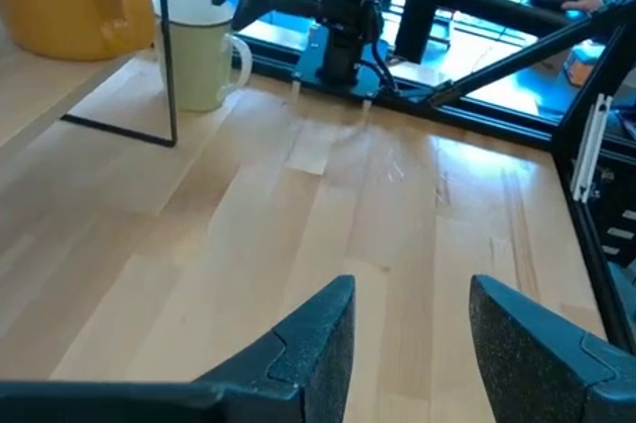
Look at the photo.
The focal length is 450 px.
The depth at the orange mug is 12.5 in.
Taken left-right from the claw, the orange mug is located 8.7 in to the left.
The up/down move of the end effector in its own frame that lines it up with the orange mug is 3.3 in up.
